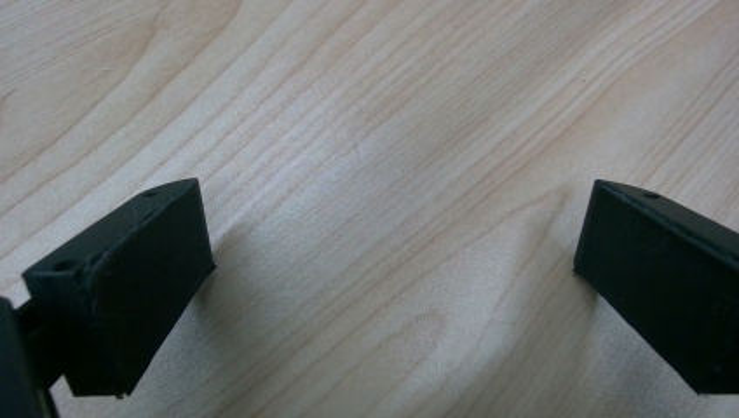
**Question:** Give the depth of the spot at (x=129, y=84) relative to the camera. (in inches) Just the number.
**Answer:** 4.5

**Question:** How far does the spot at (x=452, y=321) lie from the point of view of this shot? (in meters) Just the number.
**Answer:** 0.089

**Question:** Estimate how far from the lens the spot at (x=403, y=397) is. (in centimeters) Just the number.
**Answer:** 8.3

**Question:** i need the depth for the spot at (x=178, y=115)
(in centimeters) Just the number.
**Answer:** 11.1

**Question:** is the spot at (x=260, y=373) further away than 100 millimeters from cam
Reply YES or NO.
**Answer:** NO

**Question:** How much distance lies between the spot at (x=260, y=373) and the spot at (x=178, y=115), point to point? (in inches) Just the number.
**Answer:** 3.0

